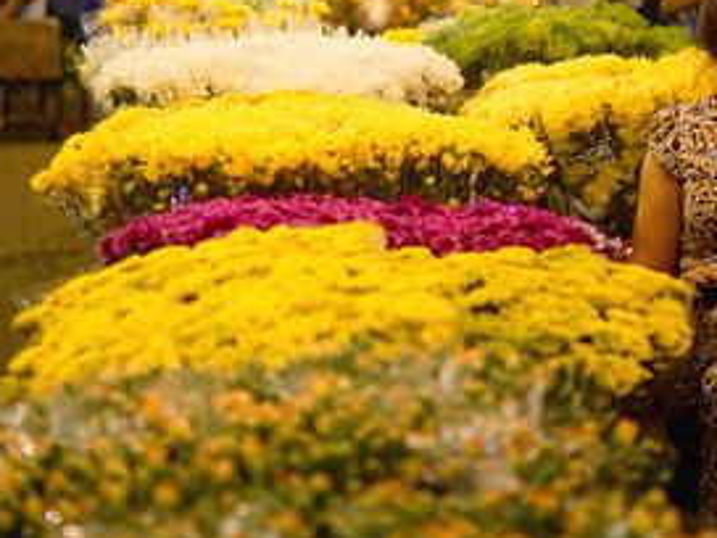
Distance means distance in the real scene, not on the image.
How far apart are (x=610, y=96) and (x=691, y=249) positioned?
86 centimetres

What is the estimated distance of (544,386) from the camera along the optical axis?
249 centimetres

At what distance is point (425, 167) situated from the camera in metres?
4.58

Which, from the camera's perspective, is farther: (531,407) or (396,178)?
(396,178)

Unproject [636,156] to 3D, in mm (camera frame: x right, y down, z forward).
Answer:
(781, -315, 5180)

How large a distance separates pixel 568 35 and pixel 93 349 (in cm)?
413

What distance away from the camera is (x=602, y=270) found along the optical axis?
3307 mm

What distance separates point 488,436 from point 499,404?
101 millimetres

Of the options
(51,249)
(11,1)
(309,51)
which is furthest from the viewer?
(11,1)

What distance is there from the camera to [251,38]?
20.2 feet

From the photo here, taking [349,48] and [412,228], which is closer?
[412,228]

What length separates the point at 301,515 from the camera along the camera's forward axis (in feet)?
7.34

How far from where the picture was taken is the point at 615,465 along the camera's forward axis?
95.4 inches

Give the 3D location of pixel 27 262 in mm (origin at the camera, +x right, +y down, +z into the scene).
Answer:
(-1821, -36, 10062)

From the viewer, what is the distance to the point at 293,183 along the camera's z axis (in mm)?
4364

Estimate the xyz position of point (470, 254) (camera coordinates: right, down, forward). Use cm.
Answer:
(21, -3, 344)

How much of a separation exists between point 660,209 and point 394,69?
148cm

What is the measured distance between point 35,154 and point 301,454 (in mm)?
12889

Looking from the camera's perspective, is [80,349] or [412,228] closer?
[80,349]

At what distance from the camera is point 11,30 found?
1582 cm

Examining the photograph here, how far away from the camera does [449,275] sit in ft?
10.1

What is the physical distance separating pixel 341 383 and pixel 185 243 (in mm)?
1266

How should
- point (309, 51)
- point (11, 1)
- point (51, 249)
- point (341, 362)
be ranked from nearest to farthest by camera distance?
point (341, 362), point (309, 51), point (51, 249), point (11, 1)
